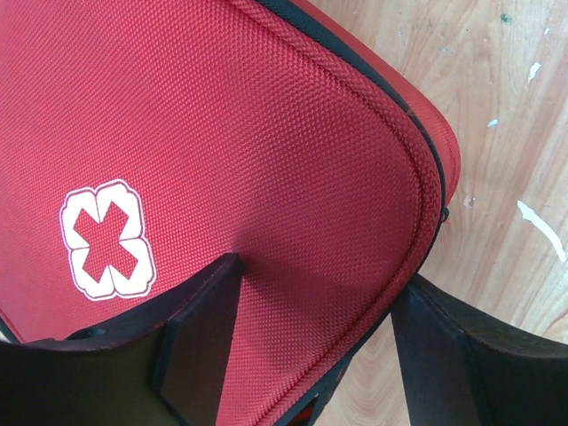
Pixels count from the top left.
Operator: Quick one: depth of the spot at pixel (241, 107)? In millimeters, please.
Robot: 127 millimeters
Operator: Quick one: depth of the spot at pixel (311, 327)? In millimeters, please.
Robot: 131 millimeters
Operator: Quick one: depth of the spot at pixel (261, 311)? In millimeters, please.
Robot: 142 millimeters
Operator: Quick one: depth of the spot at pixel (14, 114)? In millimeters, please.
Robot: 193 millimeters
Operator: Quick one: depth of the spot at pixel (200, 232)? In millimeters, please.
Robot: 151 millimeters
Operator: Quick one: depth of the spot at pixel (133, 182)? In millimeters, please.
Robot: 163 millimeters
